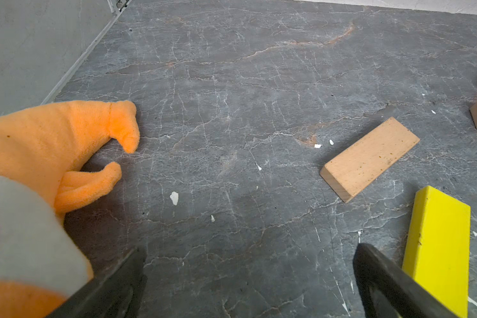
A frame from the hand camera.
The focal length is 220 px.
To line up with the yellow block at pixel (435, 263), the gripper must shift right.
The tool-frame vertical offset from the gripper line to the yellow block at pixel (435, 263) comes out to 1.4 inches down.
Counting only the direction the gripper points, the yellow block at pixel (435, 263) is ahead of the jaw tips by 0.9 inches.
